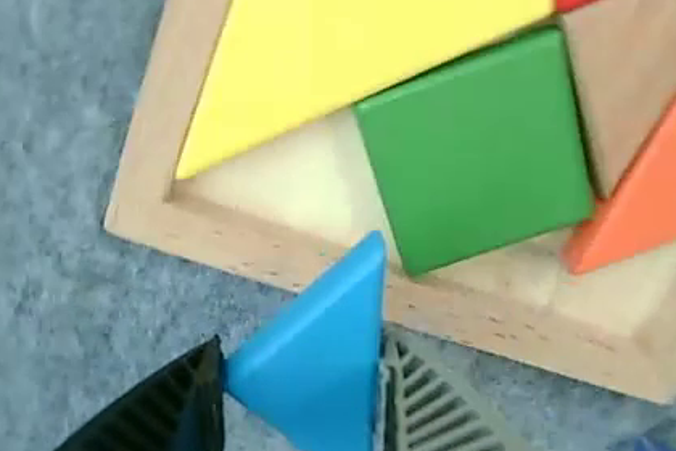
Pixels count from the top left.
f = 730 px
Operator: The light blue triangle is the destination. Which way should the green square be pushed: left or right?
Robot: left
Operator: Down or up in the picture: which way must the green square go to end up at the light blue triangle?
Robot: down
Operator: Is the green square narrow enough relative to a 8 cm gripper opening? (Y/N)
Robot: Y
